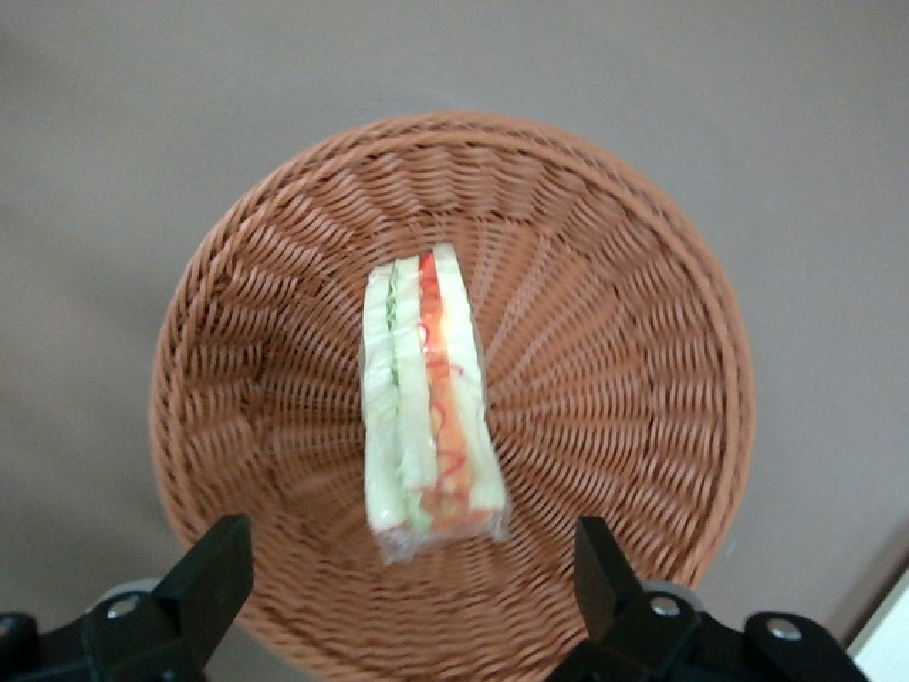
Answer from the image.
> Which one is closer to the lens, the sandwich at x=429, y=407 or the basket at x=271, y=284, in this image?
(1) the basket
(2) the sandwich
(2) the sandwich
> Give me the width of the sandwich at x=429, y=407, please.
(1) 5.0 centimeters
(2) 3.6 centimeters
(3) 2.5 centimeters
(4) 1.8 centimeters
(1) 5.0 centimeters
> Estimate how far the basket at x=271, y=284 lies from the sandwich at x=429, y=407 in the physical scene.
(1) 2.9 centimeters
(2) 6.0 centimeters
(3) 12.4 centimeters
(3) 12.4 centimeters
